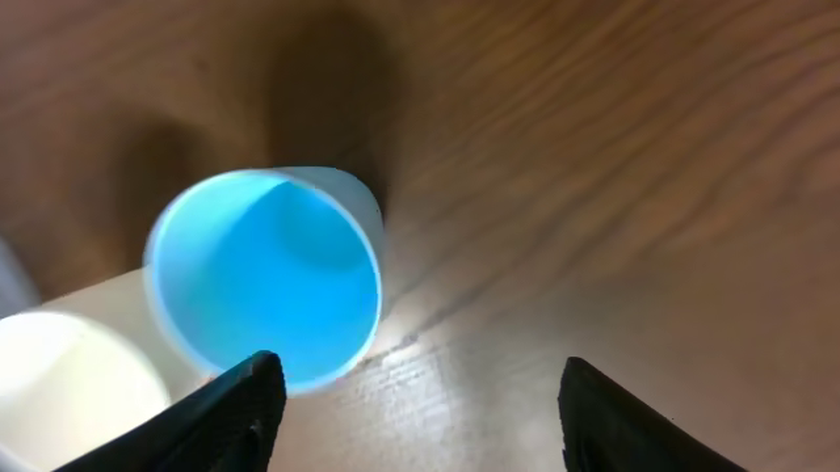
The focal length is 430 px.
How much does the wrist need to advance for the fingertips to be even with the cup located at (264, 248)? 11.1 centimetres ahead.
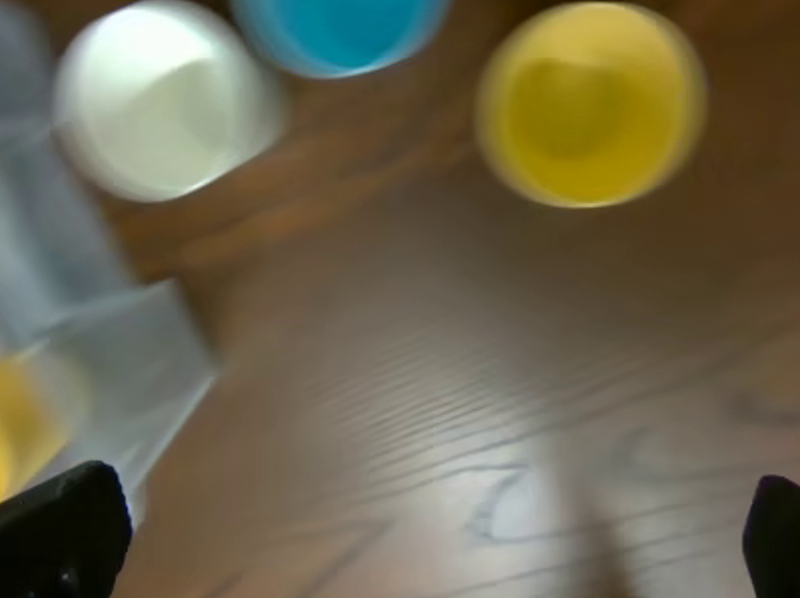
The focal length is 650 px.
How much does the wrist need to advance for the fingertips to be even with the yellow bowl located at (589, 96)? 22.9 centimetres ahead.
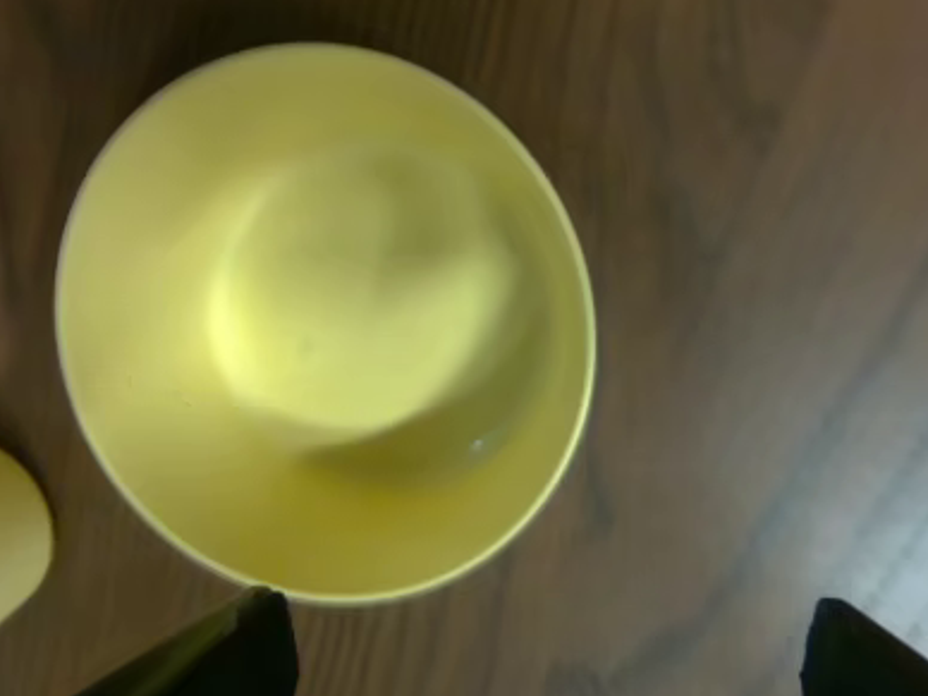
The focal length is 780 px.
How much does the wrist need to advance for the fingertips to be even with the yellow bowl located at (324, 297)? 12.4 centimetres ahead.
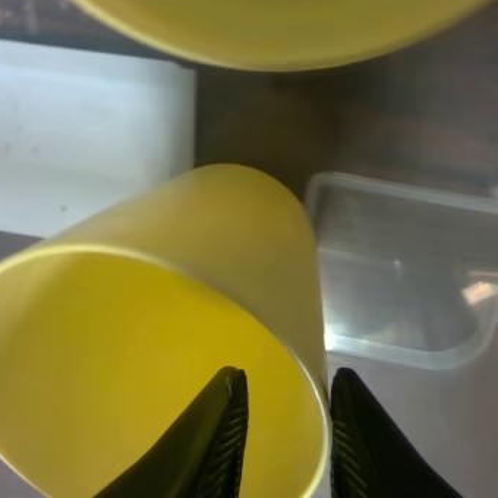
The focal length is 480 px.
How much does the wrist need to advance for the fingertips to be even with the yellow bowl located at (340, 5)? 7.8 centimetres ahead.
